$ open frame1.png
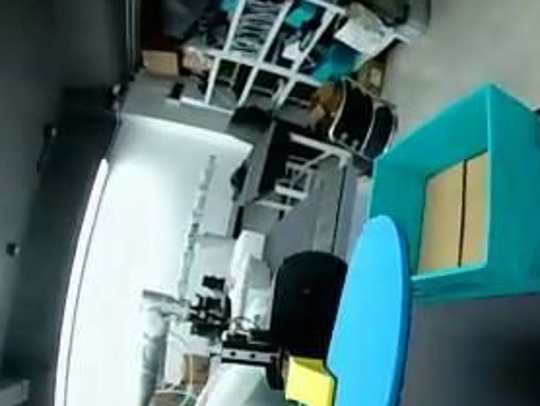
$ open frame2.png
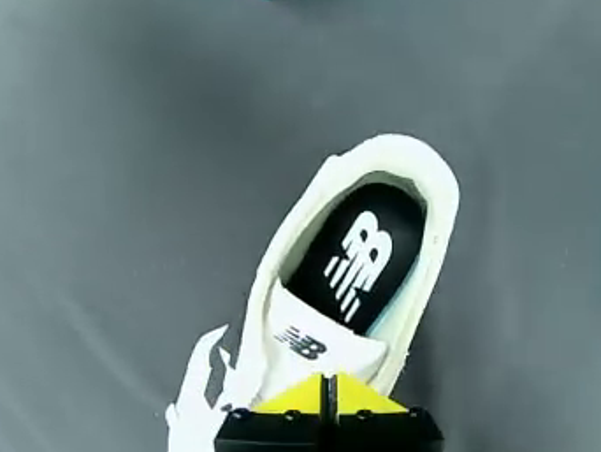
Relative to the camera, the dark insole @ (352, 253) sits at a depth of 0.2 m.
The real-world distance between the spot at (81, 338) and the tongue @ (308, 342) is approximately 0.2 m.
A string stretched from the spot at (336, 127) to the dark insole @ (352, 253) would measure 0.1 m.
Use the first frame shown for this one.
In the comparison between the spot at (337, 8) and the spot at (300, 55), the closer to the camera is the spot at (337, 8).
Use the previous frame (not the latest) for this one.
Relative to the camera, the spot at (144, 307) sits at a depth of 1.6 m.
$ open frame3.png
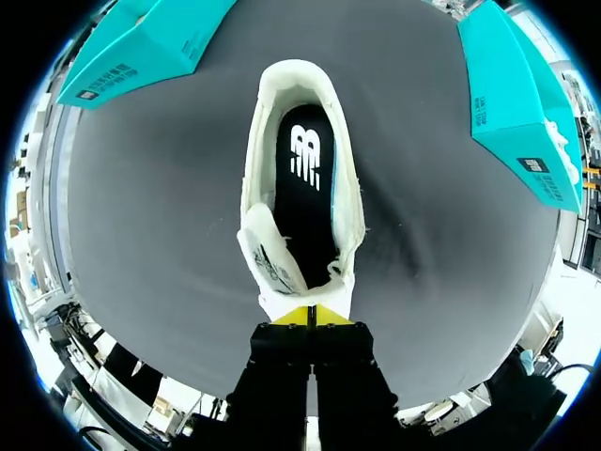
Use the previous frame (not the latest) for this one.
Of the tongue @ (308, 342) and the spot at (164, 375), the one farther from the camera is the spot at (164, 375).
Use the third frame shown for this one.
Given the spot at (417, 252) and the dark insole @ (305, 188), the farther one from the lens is the spot at (417, 252).
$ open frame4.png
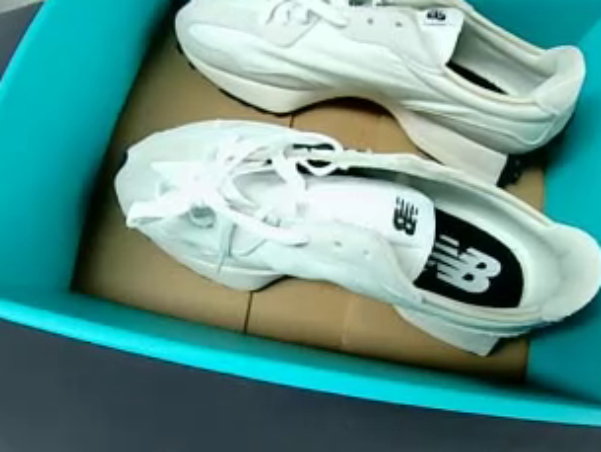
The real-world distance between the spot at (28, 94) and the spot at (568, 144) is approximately 0.4 m.
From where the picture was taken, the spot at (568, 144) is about 0.3 m away.
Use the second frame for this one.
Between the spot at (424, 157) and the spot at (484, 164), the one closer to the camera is the spot at (424, 157).
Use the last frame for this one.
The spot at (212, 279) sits 0.3 m from the camera.
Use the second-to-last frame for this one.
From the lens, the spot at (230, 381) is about 0.3 m away.
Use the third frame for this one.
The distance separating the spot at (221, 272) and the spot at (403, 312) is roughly 0.3 m.
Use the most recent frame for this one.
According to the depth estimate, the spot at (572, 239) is 0.2 m from the camera.
